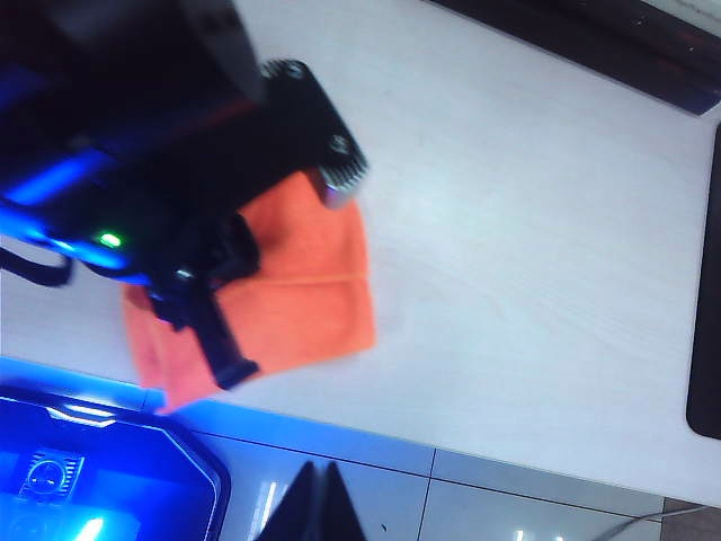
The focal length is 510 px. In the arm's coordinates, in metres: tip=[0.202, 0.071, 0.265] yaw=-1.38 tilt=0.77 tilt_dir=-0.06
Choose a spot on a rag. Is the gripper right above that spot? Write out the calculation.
Rag: at (294, 306)
Where the gripper would land: (265, 394)
Error right in the image ~ 0.015 m
Error up in the image ~ 0.056 m
Image right, in the arm's axes = (cos(yaw), sin(yaw)) = (cos(-1.38), sin(-1.38)) = (0.190, -0.982)
Image up, in the arm's axes = (-sin(yaw), cos(yaw)) = (0.982, 0.190)
Move = error right * image right + error up * image up = 0.015 * (0.190, -0.982) + 0.056 * (0.982, 0.190) = (0.058, -0.004) m
Goal = tip + move = (0.202, 0.071) + (0.058, -0.004) = (0.260, 0.067) m
Distance to move = sqrt(0.058**2 + (-0.004)**2) = 0.058 m
Lined up (within 0.02 m)? 0.058 >= 0.02, so no
